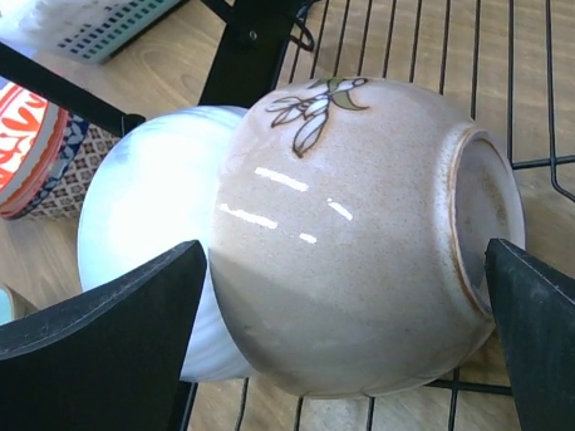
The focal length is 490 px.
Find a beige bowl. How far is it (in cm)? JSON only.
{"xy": [365, 196], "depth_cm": 12.8}
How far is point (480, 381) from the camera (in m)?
0.202
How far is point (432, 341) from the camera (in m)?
0.135
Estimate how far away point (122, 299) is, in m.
0.100
